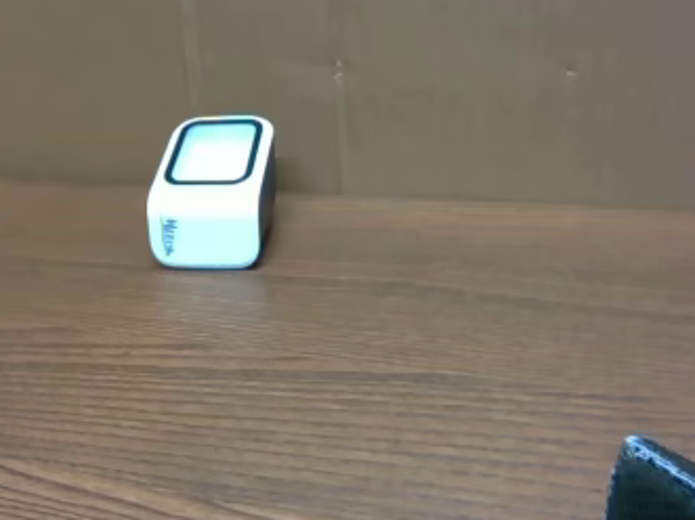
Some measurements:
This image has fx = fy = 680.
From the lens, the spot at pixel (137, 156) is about 69.8 cm away.
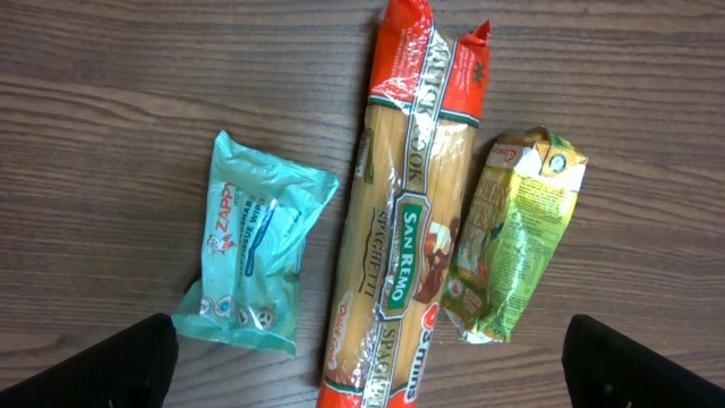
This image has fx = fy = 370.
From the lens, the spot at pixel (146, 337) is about 8.3 cm away.
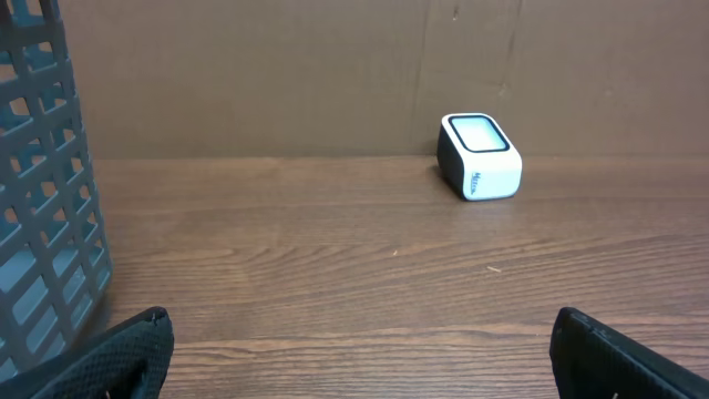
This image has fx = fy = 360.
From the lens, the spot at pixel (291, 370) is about 27.0 cm away.
